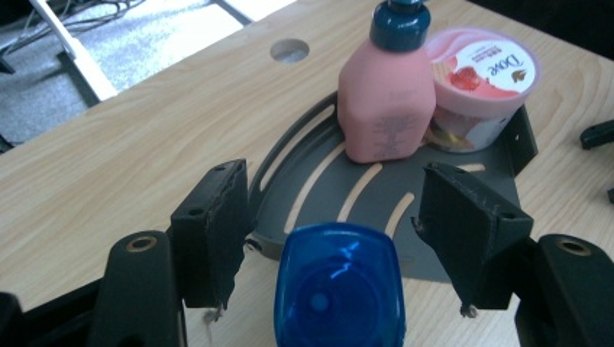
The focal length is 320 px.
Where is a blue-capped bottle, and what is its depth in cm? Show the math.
Position in the image: (387, 100)
Edges: (340, 84), (432, 78)
Apparent span = sqrt((432 - 340)^2 + (84 - 78)^2) = 92 px
True span ≈ 6.9 cm
Distance = focal length * true span / apparent span = 320 * 6.9 / 92 = 24.0 cm
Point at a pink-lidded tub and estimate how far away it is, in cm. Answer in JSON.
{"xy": [478, 83], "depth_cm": 25.0}
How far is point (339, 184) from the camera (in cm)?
28.5
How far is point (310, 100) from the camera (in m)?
0.347
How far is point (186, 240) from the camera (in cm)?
7.1
